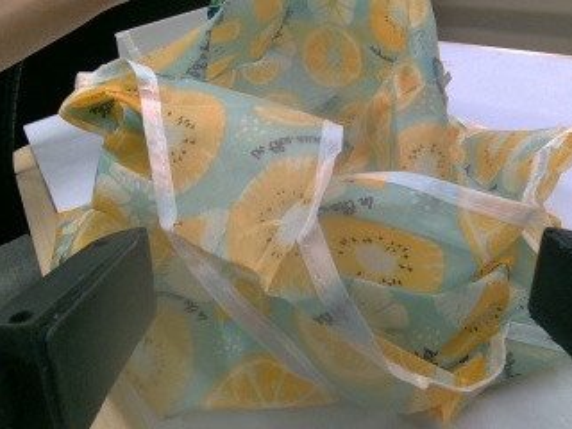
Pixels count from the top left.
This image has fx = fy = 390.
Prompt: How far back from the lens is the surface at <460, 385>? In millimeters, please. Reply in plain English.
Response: Maybe 130 mm.

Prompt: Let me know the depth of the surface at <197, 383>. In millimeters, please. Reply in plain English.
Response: 162 mm.

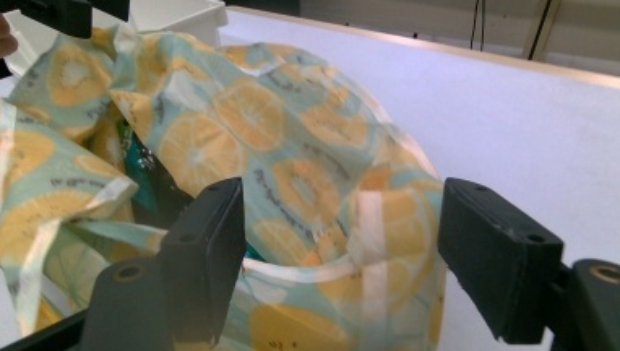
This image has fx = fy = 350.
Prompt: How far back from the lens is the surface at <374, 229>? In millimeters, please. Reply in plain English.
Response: Maybe 103 mm.

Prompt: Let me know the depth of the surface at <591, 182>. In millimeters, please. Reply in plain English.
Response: 257 mm.

